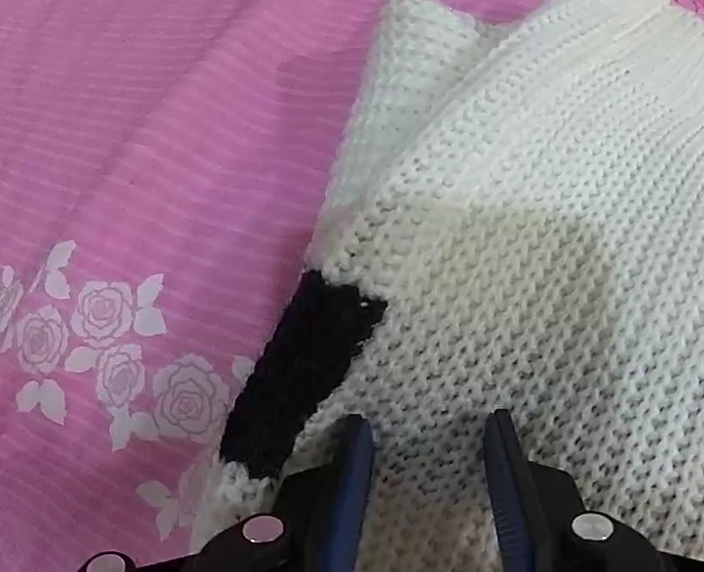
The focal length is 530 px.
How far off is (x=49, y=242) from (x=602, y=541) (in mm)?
208

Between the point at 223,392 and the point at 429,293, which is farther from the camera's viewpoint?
the point at 223,392

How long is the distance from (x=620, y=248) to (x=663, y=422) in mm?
44

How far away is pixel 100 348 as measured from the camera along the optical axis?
16.3cm

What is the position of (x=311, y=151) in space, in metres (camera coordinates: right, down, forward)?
(-0.015, -0.046, 0.178)

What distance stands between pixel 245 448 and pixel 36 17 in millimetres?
319

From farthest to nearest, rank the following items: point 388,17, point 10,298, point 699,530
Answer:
1. point 10,298
2. point 388,17
3. point 699,530

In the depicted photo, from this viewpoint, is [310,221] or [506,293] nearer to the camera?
[506,293]

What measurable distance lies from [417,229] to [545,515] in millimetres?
69

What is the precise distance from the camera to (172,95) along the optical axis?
18.7 centimetres

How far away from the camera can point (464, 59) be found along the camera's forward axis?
0.465 ft

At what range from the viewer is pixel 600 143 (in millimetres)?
131

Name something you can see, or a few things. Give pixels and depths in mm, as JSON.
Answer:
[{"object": "pink rose-print bedsheet", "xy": [82, 146], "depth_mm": 204}, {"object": "cream knitted sweater", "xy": [643, 284], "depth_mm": 115}]

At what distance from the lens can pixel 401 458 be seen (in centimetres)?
10.9

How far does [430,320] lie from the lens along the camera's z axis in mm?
118

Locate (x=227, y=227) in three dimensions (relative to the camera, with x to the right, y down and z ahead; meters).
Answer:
(-0.042, -0.019, 0.173)

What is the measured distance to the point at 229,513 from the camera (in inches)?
3.95

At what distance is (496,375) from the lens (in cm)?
11.4
